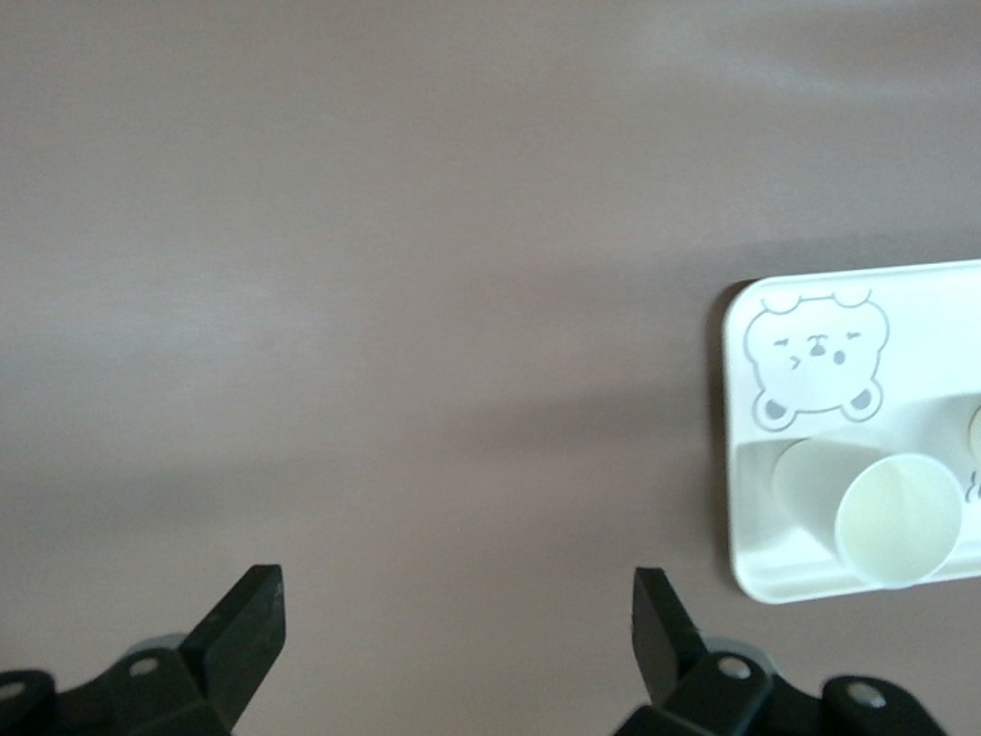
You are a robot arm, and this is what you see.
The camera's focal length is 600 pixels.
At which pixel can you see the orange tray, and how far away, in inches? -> orange tray not found
